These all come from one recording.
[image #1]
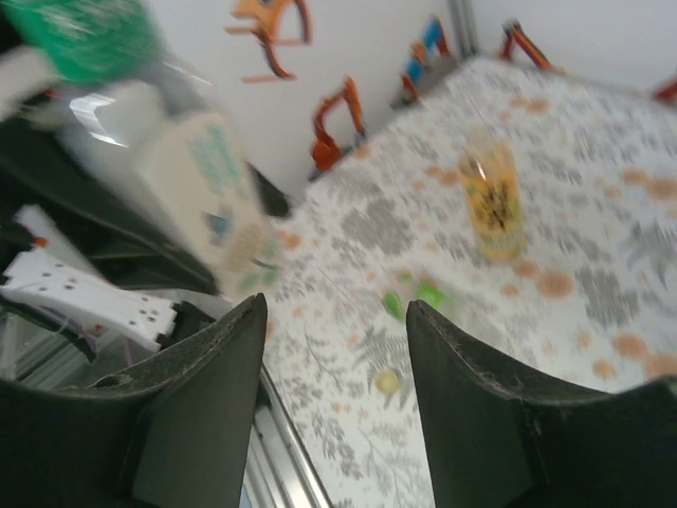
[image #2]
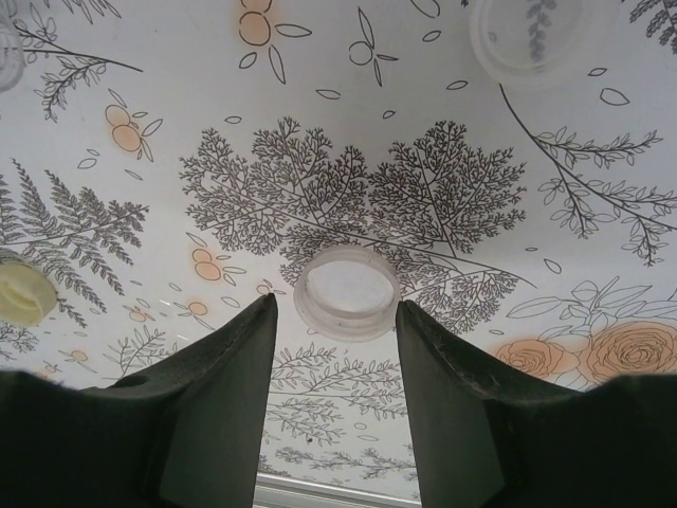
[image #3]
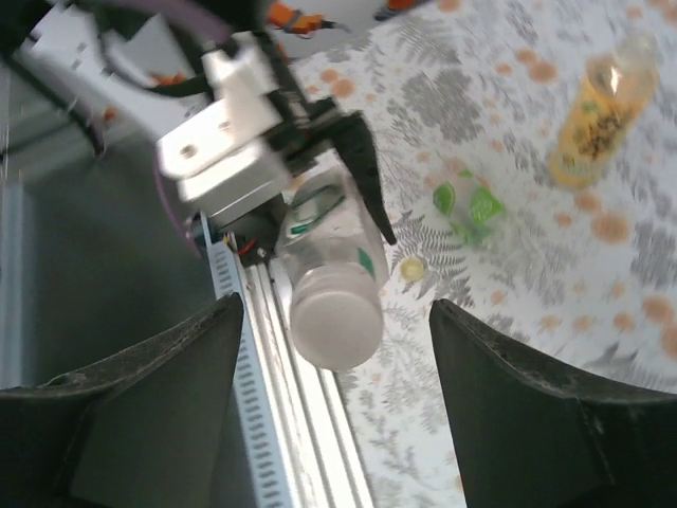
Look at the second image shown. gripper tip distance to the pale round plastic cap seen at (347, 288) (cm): 1.9
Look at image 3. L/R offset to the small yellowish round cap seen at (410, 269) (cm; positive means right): +9.3
